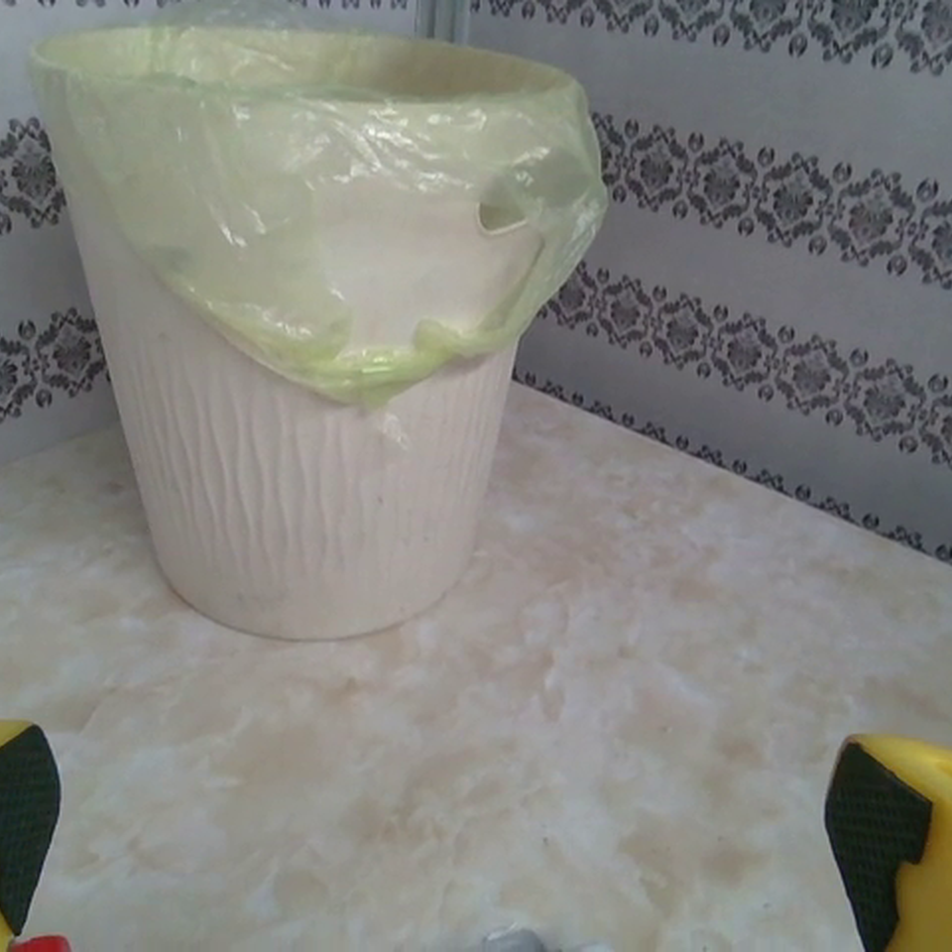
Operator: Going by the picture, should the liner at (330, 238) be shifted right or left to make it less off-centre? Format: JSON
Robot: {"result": "right"}
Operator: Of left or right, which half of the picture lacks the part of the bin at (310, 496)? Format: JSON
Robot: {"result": "right"}
